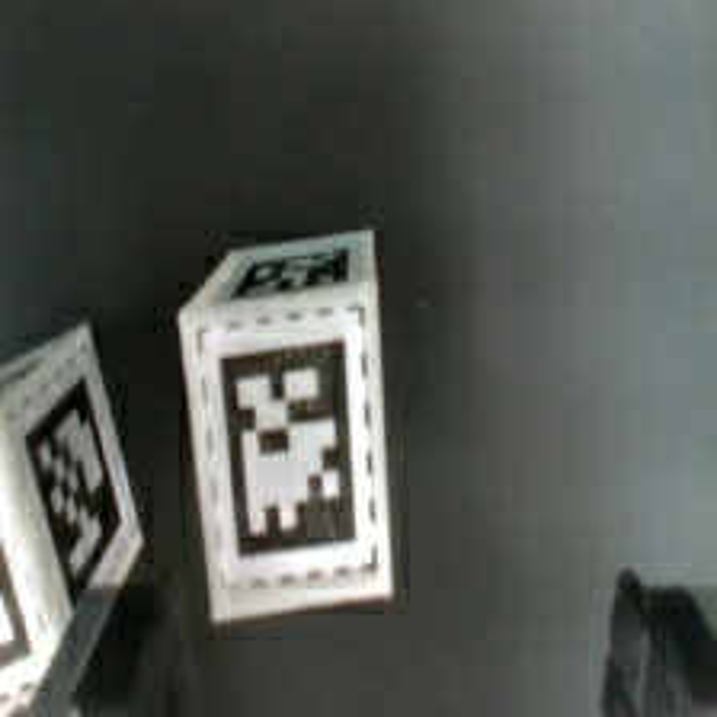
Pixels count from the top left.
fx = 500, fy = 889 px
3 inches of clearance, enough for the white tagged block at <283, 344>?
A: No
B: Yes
B
